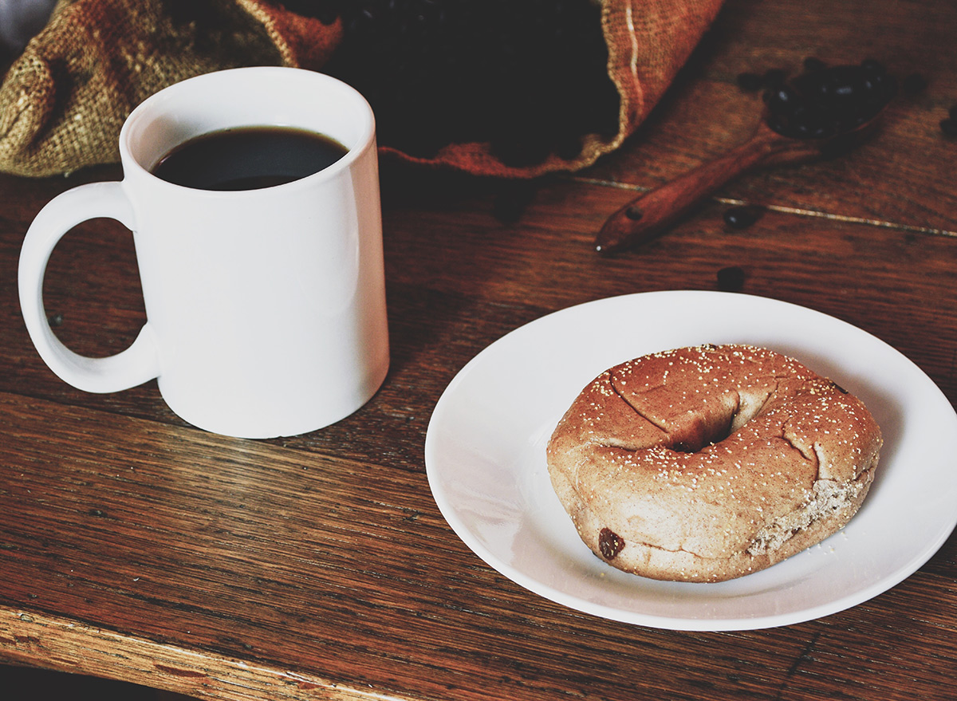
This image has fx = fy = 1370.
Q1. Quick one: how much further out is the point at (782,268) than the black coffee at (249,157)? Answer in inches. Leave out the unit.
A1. 3.7

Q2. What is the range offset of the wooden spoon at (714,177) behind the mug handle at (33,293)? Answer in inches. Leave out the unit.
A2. 5.8

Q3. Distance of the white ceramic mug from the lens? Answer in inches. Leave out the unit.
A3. 16.5

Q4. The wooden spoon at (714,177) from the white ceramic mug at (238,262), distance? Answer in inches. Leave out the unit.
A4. 9.4

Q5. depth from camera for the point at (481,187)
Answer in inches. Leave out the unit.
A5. 23.5

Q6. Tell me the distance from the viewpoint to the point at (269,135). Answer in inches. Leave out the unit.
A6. 18.2

